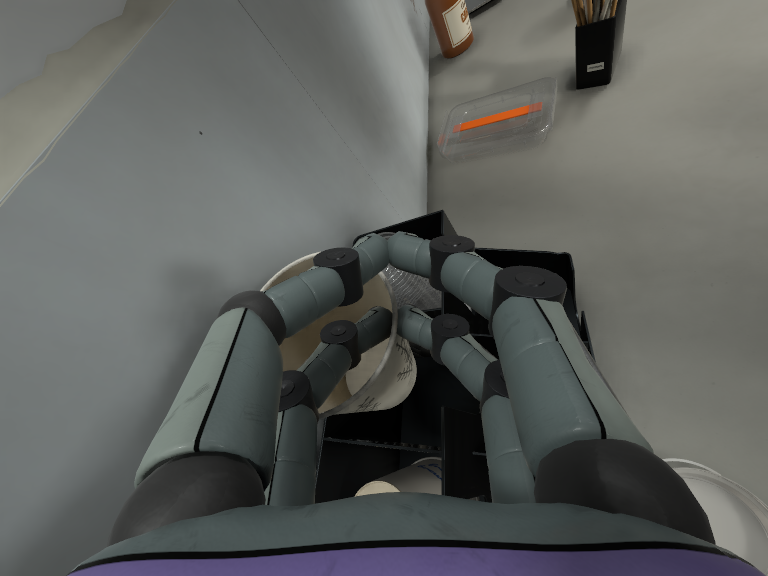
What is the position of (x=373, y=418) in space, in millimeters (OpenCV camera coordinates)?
(-11, 135, 307)

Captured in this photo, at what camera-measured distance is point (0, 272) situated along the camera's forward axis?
0.116 metres

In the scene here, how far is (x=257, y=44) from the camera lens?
260mm

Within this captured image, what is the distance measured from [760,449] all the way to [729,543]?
0.086 metres

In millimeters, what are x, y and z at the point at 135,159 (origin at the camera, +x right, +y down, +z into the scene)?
(-137, -71, 163)

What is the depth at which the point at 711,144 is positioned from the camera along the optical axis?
15.45 inches

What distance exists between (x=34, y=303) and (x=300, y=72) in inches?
11.86

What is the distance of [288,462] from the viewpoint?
79mm

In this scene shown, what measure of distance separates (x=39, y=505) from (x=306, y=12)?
457 mm

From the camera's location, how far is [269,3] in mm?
284

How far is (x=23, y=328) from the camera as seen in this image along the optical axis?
0.390 feet

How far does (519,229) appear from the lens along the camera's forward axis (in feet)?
1.572

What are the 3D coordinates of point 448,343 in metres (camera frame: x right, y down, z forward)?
(0.026, 0.022, 0.118)

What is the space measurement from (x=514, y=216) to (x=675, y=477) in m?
0.511

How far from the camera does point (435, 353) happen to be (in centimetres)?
12.7

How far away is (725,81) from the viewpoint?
41.8 centimetres

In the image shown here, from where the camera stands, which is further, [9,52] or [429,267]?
[9,52]

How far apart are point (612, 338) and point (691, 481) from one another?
0.473 feet

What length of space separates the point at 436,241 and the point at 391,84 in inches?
22.12

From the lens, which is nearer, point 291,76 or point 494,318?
point 494,318

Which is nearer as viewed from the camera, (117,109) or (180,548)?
(180,548)

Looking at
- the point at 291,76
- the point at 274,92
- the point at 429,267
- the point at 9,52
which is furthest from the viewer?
the point at 291,76

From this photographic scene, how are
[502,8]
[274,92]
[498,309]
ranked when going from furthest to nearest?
1. [502,8]
2. [274,92]
3. [498,309]
